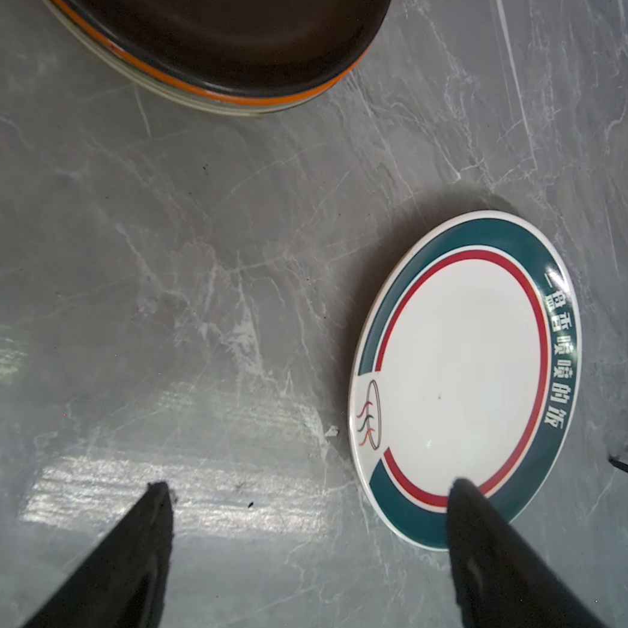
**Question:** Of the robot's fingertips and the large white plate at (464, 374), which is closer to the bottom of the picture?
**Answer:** the robot's fingertips

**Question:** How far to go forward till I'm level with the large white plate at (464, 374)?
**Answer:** 12.8 centimeters

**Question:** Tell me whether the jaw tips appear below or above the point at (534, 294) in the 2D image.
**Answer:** below

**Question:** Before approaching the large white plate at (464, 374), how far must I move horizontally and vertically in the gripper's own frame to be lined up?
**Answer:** right by 9.4 centimeters, then down by 7.1 centimeters

